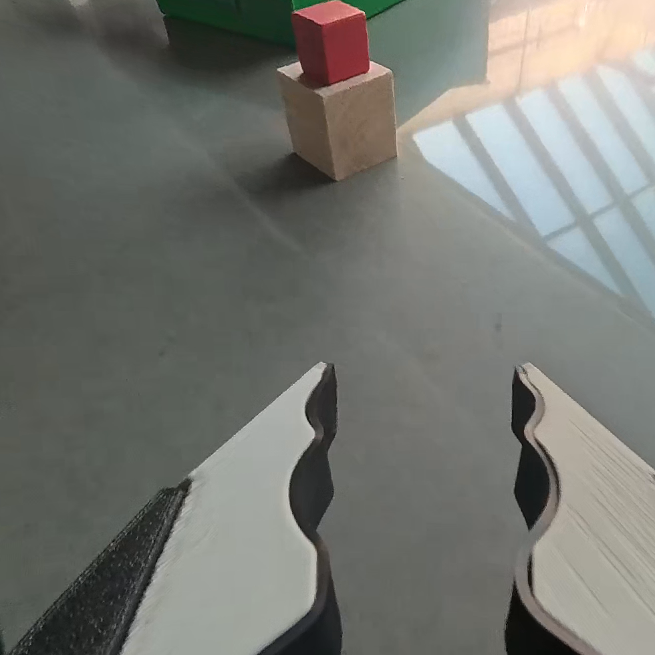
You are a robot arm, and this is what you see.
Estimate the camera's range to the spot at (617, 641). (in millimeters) Maybe 55 millimeters.
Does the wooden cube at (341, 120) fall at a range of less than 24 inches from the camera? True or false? True.
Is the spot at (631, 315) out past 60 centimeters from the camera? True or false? False.
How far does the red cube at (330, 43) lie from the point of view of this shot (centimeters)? About 33.2 centimeters from the camera.
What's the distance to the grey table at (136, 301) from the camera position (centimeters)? Depth: 30.7 centimeters.
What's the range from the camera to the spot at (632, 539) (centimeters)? I'd estimate 7.0 centimeters.
